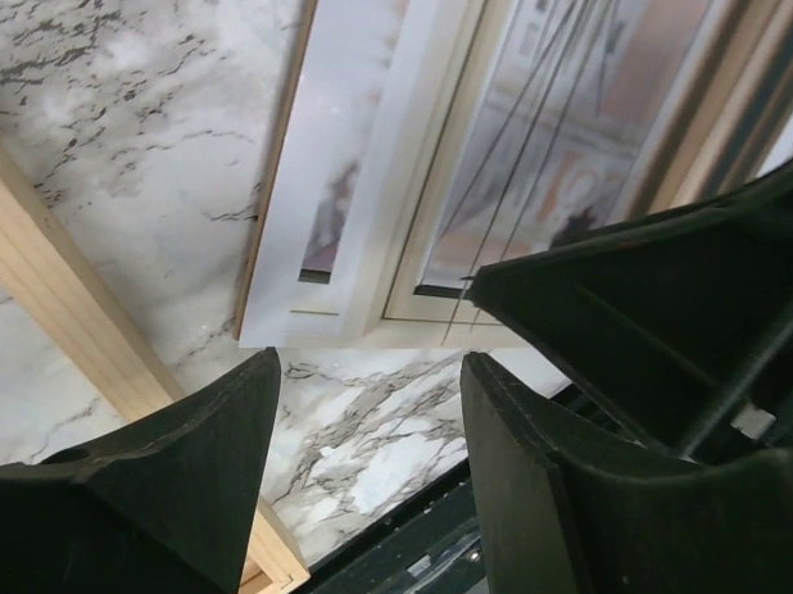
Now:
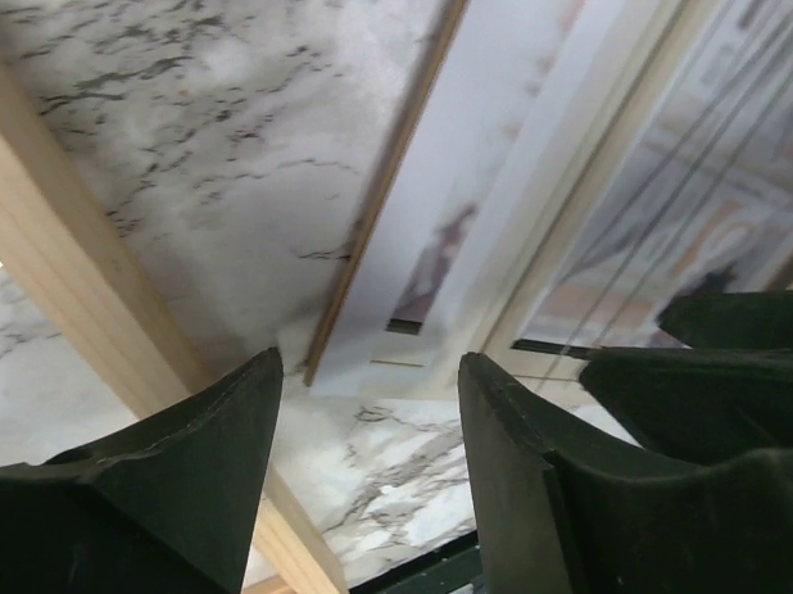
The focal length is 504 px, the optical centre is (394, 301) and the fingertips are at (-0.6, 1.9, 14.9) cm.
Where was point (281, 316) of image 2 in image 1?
[203, 275]
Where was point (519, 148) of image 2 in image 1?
[383, 111]
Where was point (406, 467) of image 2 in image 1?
[340, 426]
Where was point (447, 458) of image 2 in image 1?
[377, 414]
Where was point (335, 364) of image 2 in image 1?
[258, 318]
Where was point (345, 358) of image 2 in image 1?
[266, 311]
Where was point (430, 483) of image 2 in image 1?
[366, 441]
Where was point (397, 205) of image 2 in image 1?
[290, 169]
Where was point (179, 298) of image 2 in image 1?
[107, 263]
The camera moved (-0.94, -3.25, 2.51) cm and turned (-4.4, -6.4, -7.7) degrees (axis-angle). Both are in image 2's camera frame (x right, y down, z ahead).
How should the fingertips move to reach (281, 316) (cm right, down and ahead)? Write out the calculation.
Match in image 1: (203, 275)
Lens distortion: small
Corrected for the turn = (203, 275) rotated by (4.4, 6.4, 7.7) degrees = (271, 217)
Parallax in y = 217 - 316 = -99 px
Pixels from centre = 217 - 301 = -84 px
Depth = (focal length · move down - pixels from centre · move ahead) / parallax = (504 · (-3.25) - (-84) · 2.51) / (-99) = (-1638 - (-210.84)) / (-99) = -1427.16 / (-99) = 14.4 cm
Right of the camera = (x - centre x) · depth / focal length = (281 - 394) · 14.4 / 504 = -3.2 cm
Down from the camera = (y - centre y) · depth / focal length = (316 - 301) · 14.4 / 504 = 0.4 cm
From the fingertips = (right, down, depth) - fingertips = (-3.2, 0.4, 14.4) - (-0.6, 1.9, 14.9) = (-2.6, -1.5, -0.5) cm
Is that point where the fingertips would close? maybe
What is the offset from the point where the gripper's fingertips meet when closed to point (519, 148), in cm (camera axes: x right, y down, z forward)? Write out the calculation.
Match in image 1: (383, 111)
Lens distortion: small
Corrected for the turn = (383, 111) rotated by (4.4, 6.4, 7.7) degrees = (469, 68)
Parallax in y = 68 - 148 = -80 px
Pixels from centre = 68 - 301 = -233 px
Depth = (focal length · move down - pixels from centre · move ahead) / parallax = (504 · (-3.25) - (-233) · 2.51) / (-80) = (-1638 - (-584.83)) / (-80) = -1053.17 / (-80) = 13.2 cm
Right of the camera = (x - centre x) · depth / focal length = (519 - 394) · 13.2 / 504 = 3.3 cm
Down from the camera = (y - centre y) · depth / focal length = (148 - 301) · 13.2 / 504 = -4.0 cm
From the fingertips = (right, down, depth) - fingertips = (3.3, -4.0, 13.2) - (-0.6, 1.9, 14.9) = (3.9, -5.9, -1.7) cm
Is that point where the fingertips would close? no
